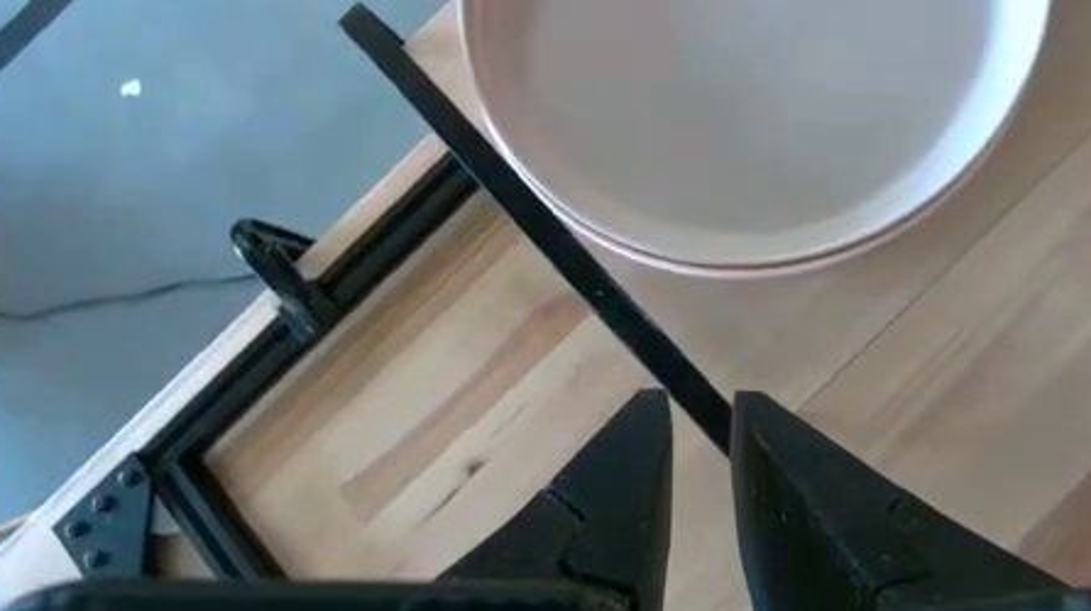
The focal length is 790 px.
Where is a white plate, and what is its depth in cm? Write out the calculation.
Pixel: (754, 67)
Edges: (470, 57), (1033, 57)
Size in the image = 1033 - 470 = 563 px
True size ~ 17.7 cm
Distance from the camera = focal length * true size / size in the image = 790 * 17.7 / 563 = 24.8 cm
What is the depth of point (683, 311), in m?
0.263
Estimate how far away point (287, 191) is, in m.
1.404
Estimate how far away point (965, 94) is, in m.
0.253
